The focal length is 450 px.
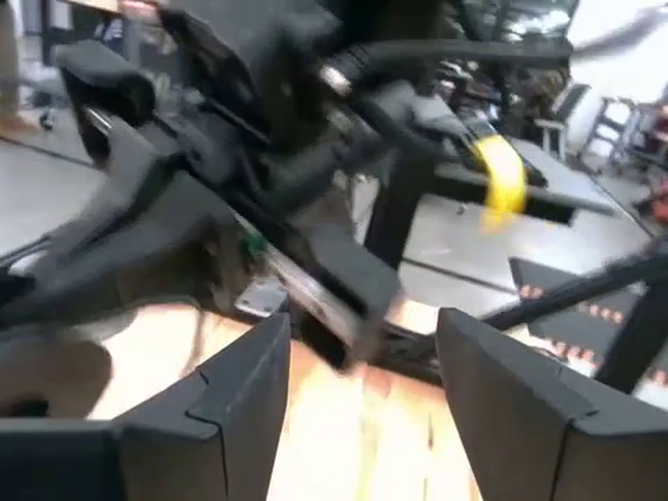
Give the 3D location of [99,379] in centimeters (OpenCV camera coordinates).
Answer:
(-8.4, 4.6, 15.9)

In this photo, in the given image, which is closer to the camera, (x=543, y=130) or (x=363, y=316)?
(x=363, y=316)

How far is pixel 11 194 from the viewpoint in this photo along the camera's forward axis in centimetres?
221.3

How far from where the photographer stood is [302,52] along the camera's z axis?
141 millimetres

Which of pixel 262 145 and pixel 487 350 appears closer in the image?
pixel 487 350

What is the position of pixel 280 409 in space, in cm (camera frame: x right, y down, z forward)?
(-1.1, 3.2, 9.0)

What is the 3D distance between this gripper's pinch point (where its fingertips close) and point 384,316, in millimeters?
38

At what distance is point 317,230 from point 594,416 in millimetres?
108

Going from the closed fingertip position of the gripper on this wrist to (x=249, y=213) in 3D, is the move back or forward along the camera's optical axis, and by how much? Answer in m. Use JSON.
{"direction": "forward", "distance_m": 0.065}

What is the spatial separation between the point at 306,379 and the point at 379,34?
403 mm

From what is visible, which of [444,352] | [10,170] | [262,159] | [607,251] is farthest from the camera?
[607,251]

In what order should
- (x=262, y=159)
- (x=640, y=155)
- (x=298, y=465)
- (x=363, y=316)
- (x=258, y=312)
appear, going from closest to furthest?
(x=363, y=316) < (x=262, y=159) < (x=298, y=465) < (x=258, y=312) < (x=640, y=155)

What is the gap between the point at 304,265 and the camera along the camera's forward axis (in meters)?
0.17

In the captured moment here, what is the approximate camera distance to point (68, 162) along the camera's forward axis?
106.19 inches

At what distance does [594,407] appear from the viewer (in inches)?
2.41

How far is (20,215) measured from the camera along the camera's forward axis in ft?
6.77

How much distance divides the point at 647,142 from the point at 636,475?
6.19 metres

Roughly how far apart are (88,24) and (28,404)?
339.9 centimetres

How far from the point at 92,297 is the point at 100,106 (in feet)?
0.32

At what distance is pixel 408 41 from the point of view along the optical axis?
18.8 centimetres

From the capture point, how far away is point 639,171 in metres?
5.19

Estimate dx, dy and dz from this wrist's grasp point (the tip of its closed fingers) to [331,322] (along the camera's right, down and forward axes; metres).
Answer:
(-0.009, 0.006, 0.053)

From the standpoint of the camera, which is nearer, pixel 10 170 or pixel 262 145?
pixel 262 145

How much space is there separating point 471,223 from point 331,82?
3.37m

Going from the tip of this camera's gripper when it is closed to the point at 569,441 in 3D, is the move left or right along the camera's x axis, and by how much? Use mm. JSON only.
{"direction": "right", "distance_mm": 23}

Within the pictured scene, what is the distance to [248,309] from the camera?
1.865 ft

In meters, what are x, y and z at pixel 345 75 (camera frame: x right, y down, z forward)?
(0.004, -0.062, 0.160)
